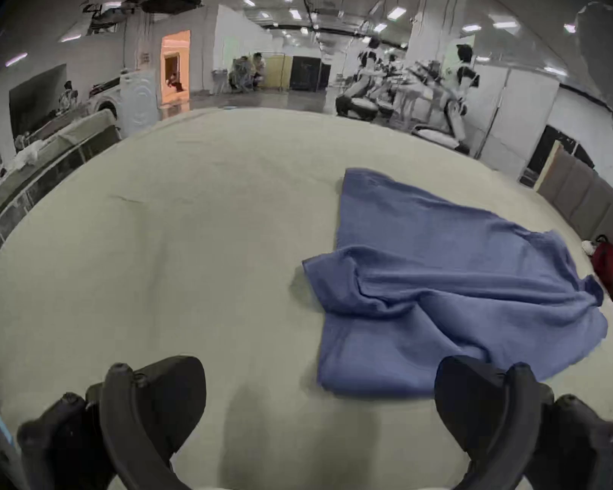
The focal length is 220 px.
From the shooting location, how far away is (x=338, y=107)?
121.51 inches

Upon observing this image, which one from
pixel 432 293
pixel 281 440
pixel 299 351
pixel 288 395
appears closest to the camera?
pixel 281 440

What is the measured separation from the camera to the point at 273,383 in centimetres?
10.9

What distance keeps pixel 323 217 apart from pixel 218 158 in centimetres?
23.7

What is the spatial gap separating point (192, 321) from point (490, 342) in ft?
0.788

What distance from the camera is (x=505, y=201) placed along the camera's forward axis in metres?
0.421

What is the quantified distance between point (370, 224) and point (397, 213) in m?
0.051

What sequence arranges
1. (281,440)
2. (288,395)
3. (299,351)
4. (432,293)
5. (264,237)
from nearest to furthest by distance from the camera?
(281,440), (288,395), (299,351), (432,293), (264,237)

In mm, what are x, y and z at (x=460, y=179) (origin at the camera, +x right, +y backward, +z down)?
(388, -441, -174)

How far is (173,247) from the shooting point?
0.590 feet

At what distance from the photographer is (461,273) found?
0.586 ft

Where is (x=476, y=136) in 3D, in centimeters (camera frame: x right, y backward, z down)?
(265.0, -242.2, -177.2)

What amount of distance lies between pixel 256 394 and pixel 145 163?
43.6cm

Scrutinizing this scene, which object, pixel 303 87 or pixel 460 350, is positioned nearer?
pixel 460 350

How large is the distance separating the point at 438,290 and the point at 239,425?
0.623 feet

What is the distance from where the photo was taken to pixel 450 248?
21.6 cm

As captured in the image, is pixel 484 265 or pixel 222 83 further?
pixel 222 83

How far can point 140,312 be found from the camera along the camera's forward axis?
0.128 meters

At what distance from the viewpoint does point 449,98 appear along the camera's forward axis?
1651mm

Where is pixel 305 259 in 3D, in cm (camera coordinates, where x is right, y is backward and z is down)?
(-0.1, -18.6, 1.2)

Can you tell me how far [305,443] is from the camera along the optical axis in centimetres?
8.3

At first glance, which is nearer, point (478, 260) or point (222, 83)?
point (478, 260)

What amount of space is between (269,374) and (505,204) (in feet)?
2.090
